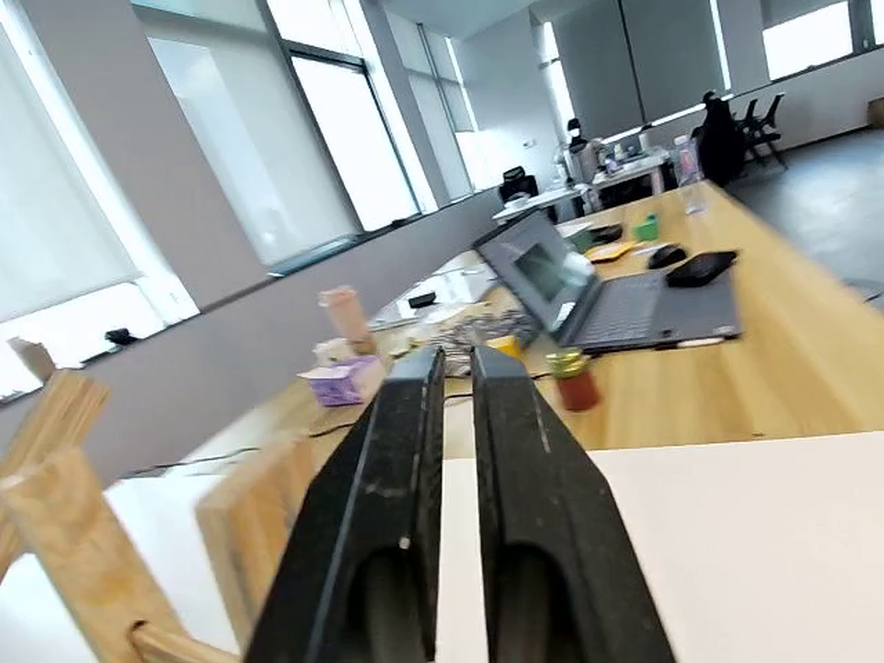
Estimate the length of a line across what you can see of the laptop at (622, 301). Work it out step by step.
Actual span ≈ 39.0 cm
Endpoints: (485, 260), (738, 336)
Span in pixels = sqrt((738 - 485)^2 + (336 - 260)^2) = 264 px
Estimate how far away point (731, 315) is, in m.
0.620
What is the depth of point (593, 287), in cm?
94.2
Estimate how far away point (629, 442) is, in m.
0.458
